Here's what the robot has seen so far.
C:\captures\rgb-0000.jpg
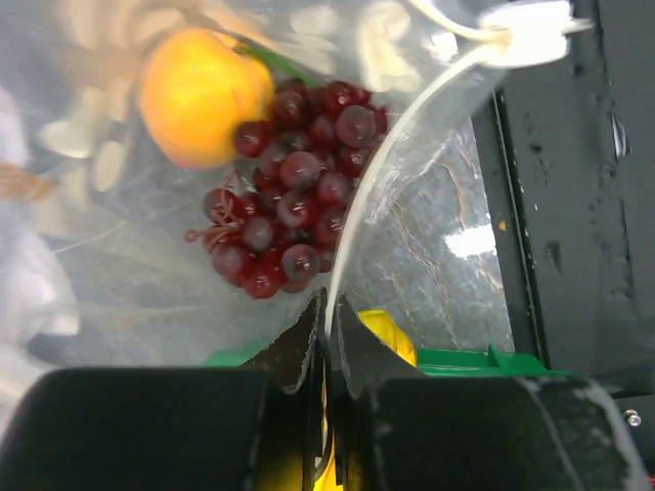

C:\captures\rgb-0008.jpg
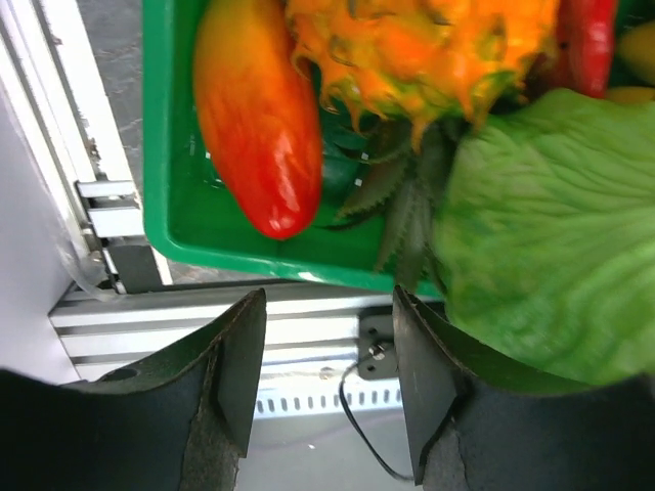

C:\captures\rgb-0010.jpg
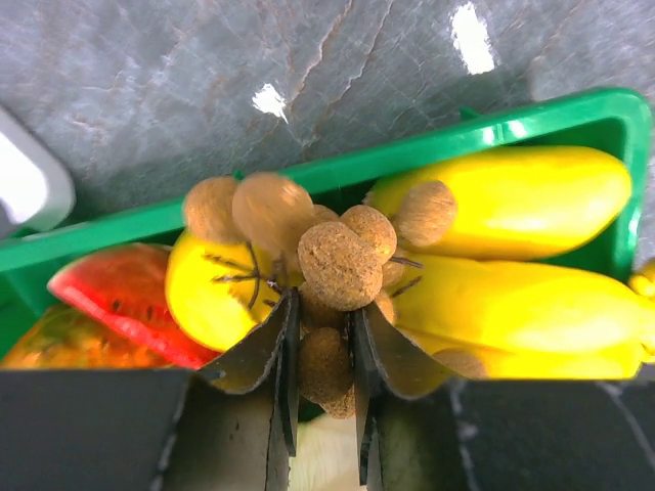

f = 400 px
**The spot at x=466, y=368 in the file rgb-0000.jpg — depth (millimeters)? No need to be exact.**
254 mm

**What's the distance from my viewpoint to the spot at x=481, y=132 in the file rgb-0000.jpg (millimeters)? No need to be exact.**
265 mm

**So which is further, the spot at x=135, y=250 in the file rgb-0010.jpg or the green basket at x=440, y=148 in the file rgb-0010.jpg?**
the spot at x=135, y=250 in the file rgb-0010.jpg

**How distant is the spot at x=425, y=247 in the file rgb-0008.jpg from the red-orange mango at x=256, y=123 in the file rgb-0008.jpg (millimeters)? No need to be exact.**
97 mm

